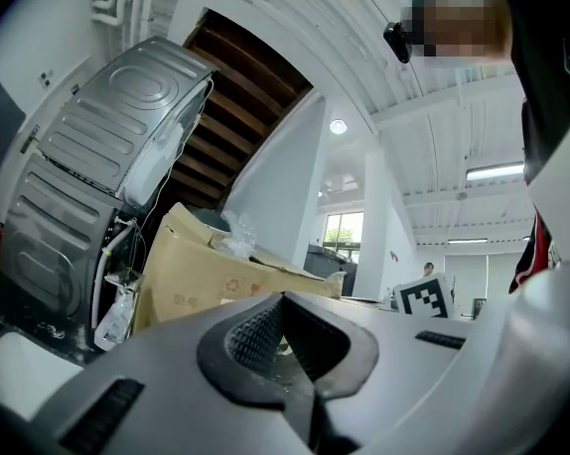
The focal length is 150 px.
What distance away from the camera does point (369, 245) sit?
4.363 ft

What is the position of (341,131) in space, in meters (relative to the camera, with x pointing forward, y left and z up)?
(1.680, -0.739, 1.241)

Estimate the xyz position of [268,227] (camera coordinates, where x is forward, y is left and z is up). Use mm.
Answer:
(1071, 118, 0)

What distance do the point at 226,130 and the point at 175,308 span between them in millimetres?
1760

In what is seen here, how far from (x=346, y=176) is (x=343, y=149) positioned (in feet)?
2.255

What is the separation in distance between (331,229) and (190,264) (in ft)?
10.980

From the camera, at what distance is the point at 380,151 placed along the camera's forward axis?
1532mm

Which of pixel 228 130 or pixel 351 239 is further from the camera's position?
pixel 351 239

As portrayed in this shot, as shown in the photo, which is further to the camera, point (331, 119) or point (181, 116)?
point (331, 119)

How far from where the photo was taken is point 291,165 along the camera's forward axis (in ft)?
3.842

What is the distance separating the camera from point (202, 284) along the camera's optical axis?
29.9 centimetres

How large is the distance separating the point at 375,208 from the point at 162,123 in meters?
1.748

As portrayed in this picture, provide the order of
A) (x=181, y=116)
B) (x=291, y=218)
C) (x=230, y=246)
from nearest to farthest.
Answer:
1. (x=230, y=246)
2. (x=181, y=116)
3. (x=291, y=218)

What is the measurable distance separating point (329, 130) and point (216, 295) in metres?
1.375

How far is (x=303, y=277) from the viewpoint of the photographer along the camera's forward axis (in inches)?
18.07

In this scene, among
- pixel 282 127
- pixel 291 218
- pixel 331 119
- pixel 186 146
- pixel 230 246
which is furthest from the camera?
pixel 282 127

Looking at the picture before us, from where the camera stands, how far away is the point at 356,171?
244.0 cm

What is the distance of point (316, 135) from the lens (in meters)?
1.061

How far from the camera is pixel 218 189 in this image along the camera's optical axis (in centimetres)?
200.3

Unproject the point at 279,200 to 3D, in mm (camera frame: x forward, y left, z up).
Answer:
(1096, 40, 199)

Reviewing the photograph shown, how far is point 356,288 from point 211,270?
1.347 m

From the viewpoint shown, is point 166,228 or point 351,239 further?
point 351,239

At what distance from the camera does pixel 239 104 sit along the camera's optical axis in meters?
1.265
